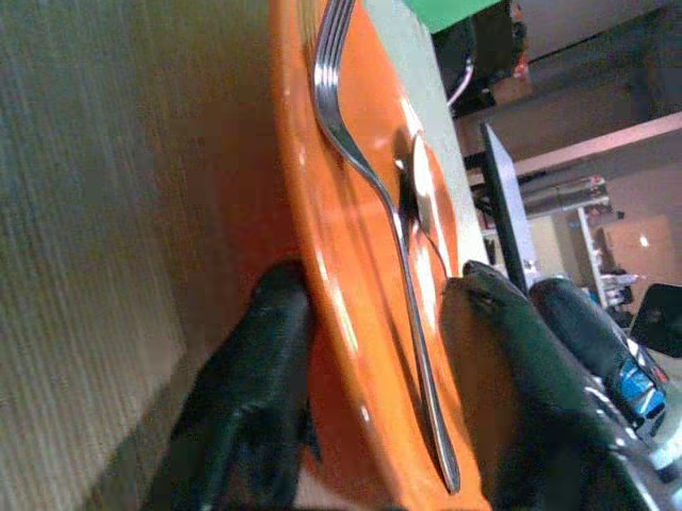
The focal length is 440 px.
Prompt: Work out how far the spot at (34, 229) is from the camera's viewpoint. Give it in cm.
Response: about 7.9 cm

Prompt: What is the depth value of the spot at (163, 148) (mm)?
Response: about 109 mm

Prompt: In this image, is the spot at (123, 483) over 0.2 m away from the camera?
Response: no

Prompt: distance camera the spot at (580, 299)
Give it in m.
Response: about 0.188 m

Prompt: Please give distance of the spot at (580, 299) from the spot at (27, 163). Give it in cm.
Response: about 19.7 cm

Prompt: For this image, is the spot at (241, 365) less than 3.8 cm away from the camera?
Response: no

